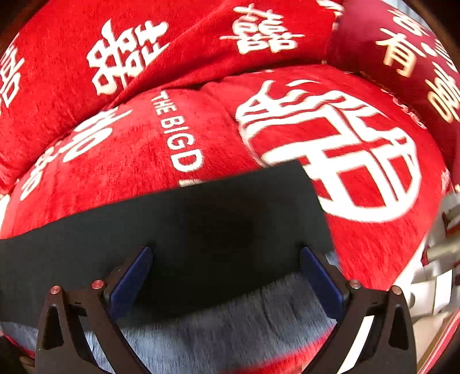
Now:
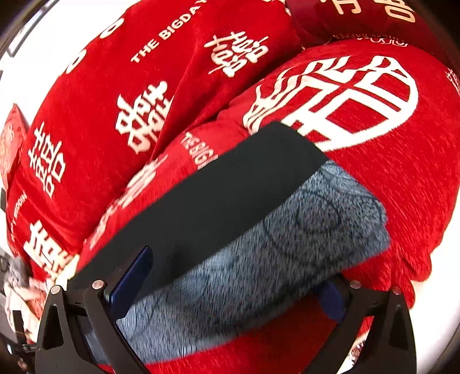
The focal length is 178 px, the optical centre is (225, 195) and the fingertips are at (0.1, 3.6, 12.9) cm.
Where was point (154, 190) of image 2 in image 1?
[106, 161]
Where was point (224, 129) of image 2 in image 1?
[210, 111]
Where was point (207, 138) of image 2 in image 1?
[187, 114]
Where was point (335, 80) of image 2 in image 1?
[355, 131]
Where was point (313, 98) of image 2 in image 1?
[329, 138]
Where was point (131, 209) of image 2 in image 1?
[75, 169]
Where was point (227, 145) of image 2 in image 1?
[212, 137]
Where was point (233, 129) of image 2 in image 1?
[220, 115]
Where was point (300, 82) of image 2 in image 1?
[319, 108]
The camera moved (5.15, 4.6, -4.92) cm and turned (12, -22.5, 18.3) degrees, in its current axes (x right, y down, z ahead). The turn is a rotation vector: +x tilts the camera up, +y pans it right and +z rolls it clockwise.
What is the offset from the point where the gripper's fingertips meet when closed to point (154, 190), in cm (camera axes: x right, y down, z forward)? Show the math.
In image 1: (106, 161)
Lens distortion: too large to triangulate
Estimated depth ~ 29.4 cm
Right of the camera ~ -12.5 cm
Down from the camera ~ -0.9 cm
From the fingertips = (right, down, depth) - fingertips = (-12.5, -0.9, 29.4) - (0.1, 3.6, 12.9) = (-12.6, -4.5, 16.5) cm
Between the fingers? no
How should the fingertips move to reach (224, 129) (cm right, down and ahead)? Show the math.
In image 1: (210, 111)
Lens distortion: too large to triangulate
Estimated depth ~ 33.4 cm
Right of the camera ~ -0.1 cm
Down from the camera ~ -13.0 cm
From the fingertips = (right, down, depth) - fingertips = (-0.1, -13.0, 33.4) - (0.1, 3.6, 12.9) = (-0.2, -16.6, 20.5) cm
Between the fingers? no
